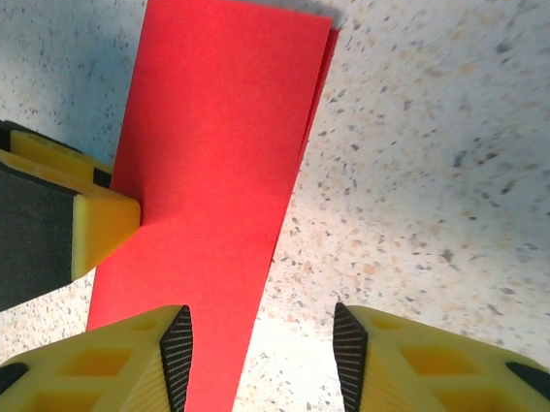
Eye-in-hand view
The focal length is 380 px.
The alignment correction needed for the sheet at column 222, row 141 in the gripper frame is 1.7cm left and 1.7cm up.
